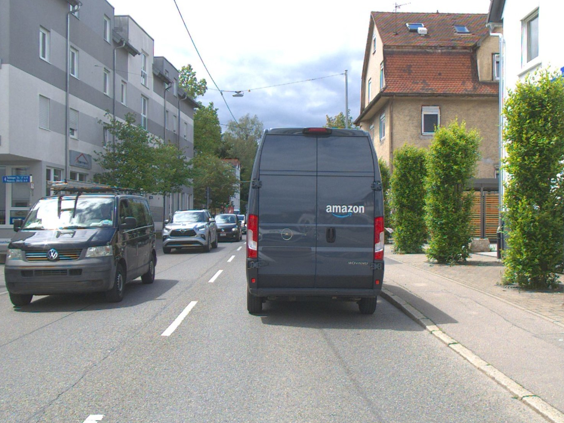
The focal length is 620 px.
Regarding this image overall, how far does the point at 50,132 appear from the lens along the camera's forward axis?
1104 inches

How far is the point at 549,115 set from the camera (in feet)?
37.0

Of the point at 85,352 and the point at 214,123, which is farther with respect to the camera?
the point at 214,123

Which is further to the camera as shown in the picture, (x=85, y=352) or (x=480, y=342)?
(x=480, y=342)

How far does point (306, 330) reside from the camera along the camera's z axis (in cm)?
830

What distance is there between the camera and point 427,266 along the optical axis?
54.3 feet

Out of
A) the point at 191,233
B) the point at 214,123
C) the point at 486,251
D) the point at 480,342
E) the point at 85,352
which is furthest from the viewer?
the point at 214,123

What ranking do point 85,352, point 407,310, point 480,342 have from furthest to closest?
point 407,310
point 480,342
point 85,352

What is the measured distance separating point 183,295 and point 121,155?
22.7 meters

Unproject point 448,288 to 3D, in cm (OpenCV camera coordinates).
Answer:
(322, 143, 1193)

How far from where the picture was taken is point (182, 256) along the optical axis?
24.2m

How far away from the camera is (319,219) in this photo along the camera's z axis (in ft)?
28.5

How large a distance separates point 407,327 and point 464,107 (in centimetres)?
2988

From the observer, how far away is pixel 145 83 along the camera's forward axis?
43.1 m

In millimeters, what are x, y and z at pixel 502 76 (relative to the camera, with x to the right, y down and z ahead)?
(6485, -3790, 18180)

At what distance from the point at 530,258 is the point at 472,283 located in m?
1.72

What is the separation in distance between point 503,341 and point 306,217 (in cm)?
301

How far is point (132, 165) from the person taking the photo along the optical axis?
3218 cm

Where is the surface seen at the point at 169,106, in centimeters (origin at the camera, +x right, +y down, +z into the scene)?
(-870, -773, 4824)

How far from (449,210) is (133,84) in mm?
27578

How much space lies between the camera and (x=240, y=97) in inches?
1237

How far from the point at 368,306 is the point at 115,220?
502 cm

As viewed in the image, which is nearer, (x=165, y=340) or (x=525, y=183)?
(x=165, y=340)
